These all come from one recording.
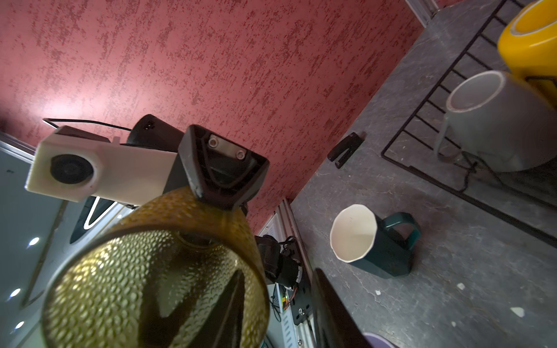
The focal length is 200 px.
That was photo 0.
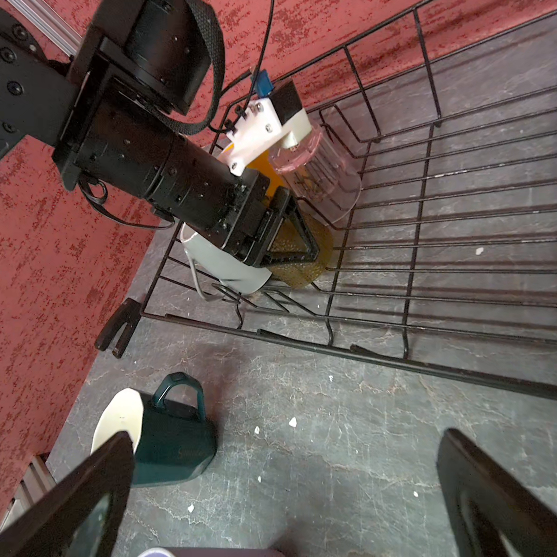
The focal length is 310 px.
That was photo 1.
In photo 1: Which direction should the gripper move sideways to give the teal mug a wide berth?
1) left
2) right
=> 2) right
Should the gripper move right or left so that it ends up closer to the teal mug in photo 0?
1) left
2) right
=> 2) right
